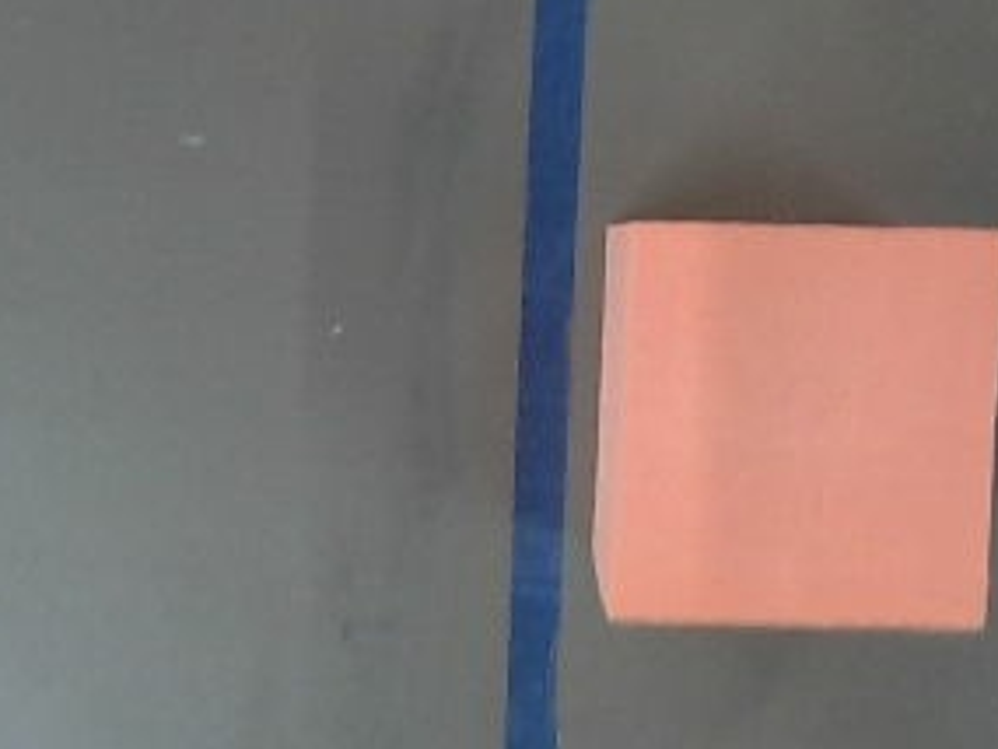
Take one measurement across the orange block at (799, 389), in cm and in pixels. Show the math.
Real span ≈ 6.1 cm
Endpoints: (791, 624), (806, 225)
Span in the image = √((806 - 791)² + (624 - 225)²) = 399 px
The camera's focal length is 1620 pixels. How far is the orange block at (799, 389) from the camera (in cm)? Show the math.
Depth = focal length · real span / span in the image = 1620 · 6.1 / 399 = 24.8 cm
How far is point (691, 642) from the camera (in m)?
0.316
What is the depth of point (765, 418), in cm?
24.3
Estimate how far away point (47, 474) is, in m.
0.312
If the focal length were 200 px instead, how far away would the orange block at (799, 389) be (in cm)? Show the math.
Depth = focal length · real span / span in the image = 200 · 6.1 / 399 = 3.1 cm
